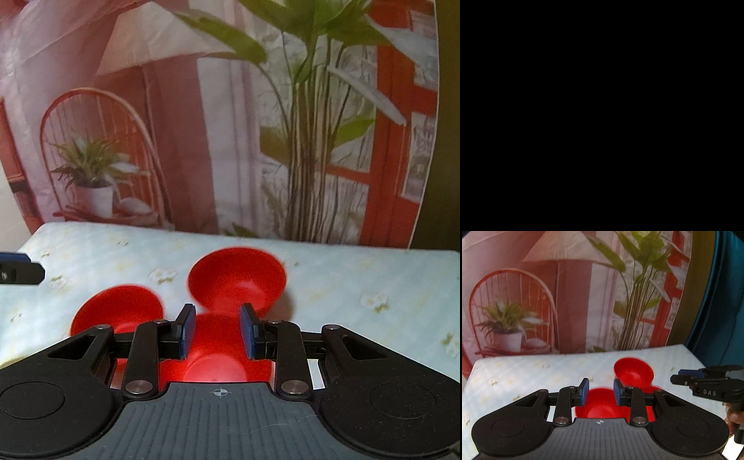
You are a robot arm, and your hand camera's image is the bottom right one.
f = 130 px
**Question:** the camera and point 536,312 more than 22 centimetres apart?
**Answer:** Yes

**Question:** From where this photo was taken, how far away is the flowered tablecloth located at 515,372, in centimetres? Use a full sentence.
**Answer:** From the lens, the flowered tablecloth located at 515,372 is about 34.4 centimetres away.

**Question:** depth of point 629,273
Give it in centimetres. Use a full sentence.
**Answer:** Point 629,273 sits 36.7 centimetres from the camera.

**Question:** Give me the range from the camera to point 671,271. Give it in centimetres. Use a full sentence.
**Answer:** The estimated depth of point 671,271 from the camera is 36.6 centimetres.

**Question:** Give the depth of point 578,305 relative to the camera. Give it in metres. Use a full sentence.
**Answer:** From the viewpoint of this photo, point 578,305 is 0.410 metres away.

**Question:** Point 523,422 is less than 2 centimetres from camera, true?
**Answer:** No

